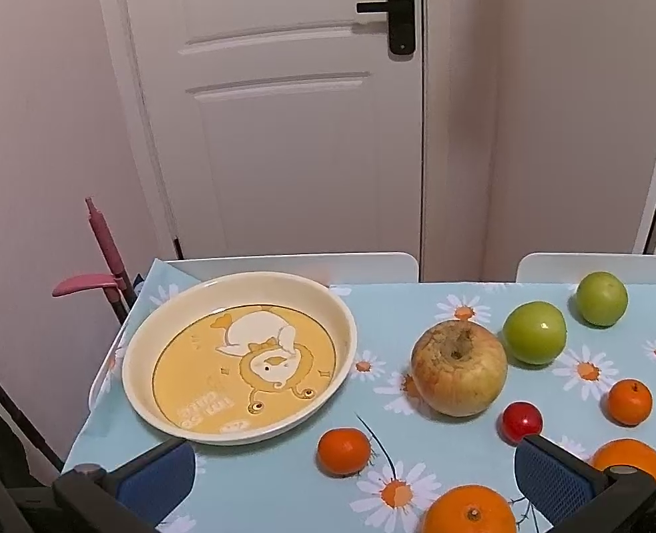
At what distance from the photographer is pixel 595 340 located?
1.383 ft

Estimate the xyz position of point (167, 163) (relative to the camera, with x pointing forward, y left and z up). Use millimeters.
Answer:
(1394, 468, 310)

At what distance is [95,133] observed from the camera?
116.0 cm

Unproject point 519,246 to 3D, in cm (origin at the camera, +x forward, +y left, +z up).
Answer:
(109.4, -44.0, 5.3)

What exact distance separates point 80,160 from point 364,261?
3.006 ft

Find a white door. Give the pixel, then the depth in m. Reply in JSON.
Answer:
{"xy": [281, 66], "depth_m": 1.227}

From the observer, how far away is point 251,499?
322 millimetres

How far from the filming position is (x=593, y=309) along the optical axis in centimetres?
42.5

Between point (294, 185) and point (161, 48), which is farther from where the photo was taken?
point (294, 185)

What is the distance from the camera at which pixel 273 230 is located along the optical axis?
151.5cm

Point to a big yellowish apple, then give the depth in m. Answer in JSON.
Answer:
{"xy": [458, 368], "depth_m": 0.337}

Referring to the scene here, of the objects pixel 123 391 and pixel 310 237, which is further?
pixel 310 237

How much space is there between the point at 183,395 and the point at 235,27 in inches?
42.01

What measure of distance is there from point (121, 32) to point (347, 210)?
2.735ft

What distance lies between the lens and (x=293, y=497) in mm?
321

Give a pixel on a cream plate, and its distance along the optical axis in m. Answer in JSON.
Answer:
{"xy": [140, 346], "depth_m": 0.423}

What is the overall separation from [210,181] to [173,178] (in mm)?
117

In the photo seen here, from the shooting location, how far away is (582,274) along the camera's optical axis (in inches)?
19.00

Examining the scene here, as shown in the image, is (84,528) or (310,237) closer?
(84,528)

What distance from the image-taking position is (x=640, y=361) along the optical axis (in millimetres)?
394
